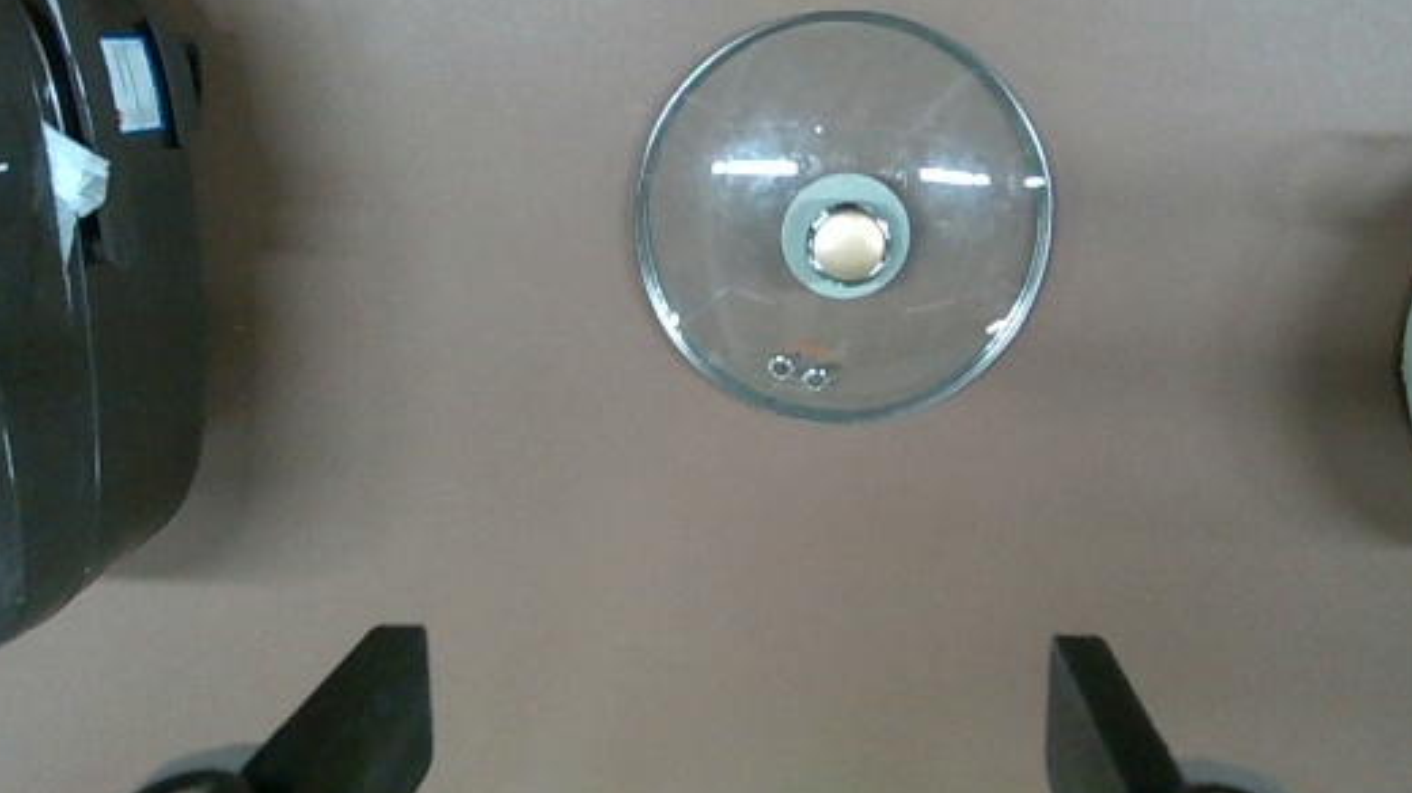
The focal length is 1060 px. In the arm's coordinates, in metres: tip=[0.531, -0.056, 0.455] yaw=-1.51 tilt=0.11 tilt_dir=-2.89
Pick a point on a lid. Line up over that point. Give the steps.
Lid: pixel (845, 213)
Going straight down, the gripper lands at: (773, 250)
Error right in the picture: about 0.040 m
Error up in the picture: about 0.027 m
Picture right, in the arm's axes = (cos(yaw), sin(yaw)) = (cos(-1.51), sin(-1.51)) = (0.061, -0.998)
Picture up, in the arm's axes = (-sin(yaw), cos(yaw)) = (0.998, 0.061)
Move = error right * picture right + error up * picture up = 0.040 * (0.061, -0.998) + 0.027 * (0.998, 0.061) = (0.029, -0.038) m
Goal = tip + move = (0.531, -0.056) + (0.029, -0.038) = (0.560, -0.094) m
Length of the move = sqrt(0.029^2 + (-0.038)^2) = 0.048 m
Already lined up (within 0.02 m)? 0.048 >= 0.02, so no
